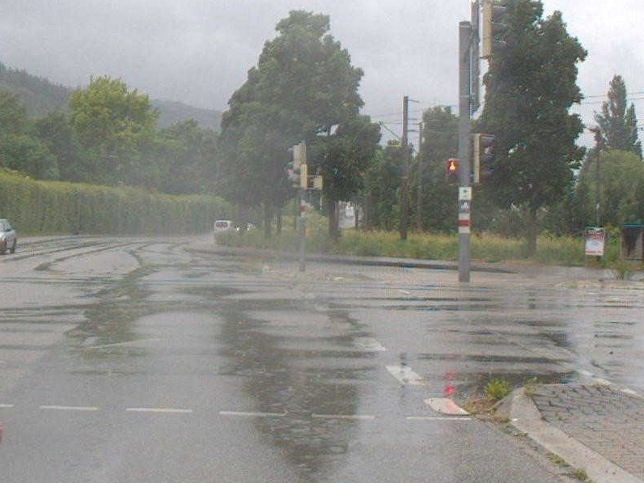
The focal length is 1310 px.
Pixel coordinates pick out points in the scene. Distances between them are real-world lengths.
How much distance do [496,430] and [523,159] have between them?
37441mm

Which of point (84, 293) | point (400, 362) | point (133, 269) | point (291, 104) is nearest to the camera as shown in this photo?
point (400, 362)

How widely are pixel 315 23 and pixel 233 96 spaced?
11.7m

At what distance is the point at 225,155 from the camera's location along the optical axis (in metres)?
64.4

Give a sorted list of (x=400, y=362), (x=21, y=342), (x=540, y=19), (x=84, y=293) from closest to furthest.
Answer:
(x=400, y=362) → (x=21, y=342) → (x=84, y=293) → (x=540, y=19)

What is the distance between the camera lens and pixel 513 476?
7804 millimetres

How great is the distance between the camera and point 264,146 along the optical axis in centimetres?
5344

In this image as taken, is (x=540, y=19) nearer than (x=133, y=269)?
No

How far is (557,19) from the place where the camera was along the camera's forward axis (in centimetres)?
4556

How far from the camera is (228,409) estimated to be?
10132 millimetres

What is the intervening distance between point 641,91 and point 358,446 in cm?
282

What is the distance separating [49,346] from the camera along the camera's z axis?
1444 cm

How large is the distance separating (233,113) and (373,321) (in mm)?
46204

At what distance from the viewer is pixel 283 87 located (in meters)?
52.9

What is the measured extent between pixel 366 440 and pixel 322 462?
95 cm

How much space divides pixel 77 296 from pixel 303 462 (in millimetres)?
15650

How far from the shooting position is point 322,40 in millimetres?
53235

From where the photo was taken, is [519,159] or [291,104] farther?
[291,104]

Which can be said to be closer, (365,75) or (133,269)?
(133,269)

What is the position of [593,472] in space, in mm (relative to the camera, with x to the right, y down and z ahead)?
(1583, 1290, 7843)

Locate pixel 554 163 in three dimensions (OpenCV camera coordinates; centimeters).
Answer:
(812, -261, 4650)

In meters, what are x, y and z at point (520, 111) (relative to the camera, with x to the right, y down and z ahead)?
(6.84, -4.30, 45.83)

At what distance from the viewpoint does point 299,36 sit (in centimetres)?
5265
